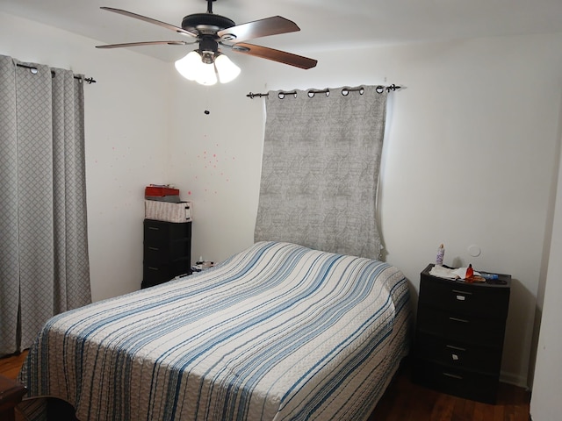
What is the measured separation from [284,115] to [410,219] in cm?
131

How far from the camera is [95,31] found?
10.00ft

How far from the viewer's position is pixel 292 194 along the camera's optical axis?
3.43 meters

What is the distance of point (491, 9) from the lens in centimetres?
228

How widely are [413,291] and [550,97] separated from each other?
157cm

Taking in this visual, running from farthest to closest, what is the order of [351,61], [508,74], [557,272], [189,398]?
[351,61] > [508,74] > [189,398] > [557,272]

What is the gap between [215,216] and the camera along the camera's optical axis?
3.87m

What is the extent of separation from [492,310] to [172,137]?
122 inches

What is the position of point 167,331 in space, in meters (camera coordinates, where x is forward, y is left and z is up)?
(1.92, 0.53, -0.56)

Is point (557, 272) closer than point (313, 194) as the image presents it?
Yes

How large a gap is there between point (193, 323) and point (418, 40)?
7.93 feet

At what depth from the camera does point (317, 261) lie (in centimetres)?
296

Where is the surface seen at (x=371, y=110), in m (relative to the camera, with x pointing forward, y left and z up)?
(3.11, -0.67, 0.75)

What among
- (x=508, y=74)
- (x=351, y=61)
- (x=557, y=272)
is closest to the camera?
(x=557, y=272)

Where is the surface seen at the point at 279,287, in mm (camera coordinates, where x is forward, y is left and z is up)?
(2734, 9, -507)

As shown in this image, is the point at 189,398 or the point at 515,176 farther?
the point at 515,176

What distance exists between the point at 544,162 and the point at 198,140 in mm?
2784

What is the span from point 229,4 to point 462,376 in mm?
2646

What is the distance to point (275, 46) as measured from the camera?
3.22m

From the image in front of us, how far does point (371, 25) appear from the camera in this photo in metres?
2.65

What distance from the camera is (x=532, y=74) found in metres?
2.67

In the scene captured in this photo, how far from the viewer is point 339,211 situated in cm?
324

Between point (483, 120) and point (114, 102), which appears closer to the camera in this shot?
point (483, 120)
